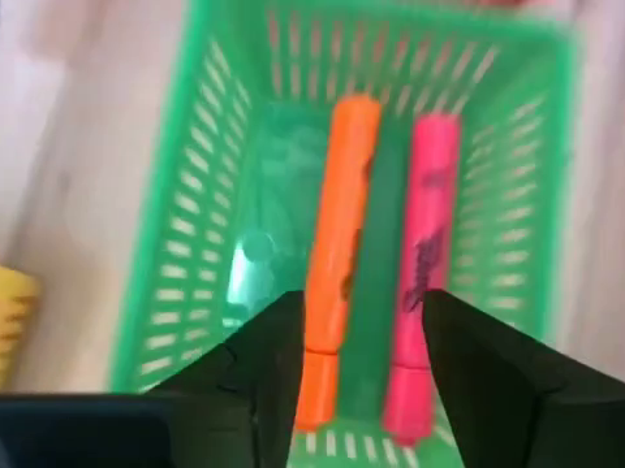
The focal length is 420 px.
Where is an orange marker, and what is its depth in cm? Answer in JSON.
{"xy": [337, 247], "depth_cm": 15.2}
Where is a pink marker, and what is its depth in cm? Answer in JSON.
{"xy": [422, 260], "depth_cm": 15.0}
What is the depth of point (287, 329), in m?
0.081
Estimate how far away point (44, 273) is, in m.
0.166
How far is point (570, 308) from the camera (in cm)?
17.1
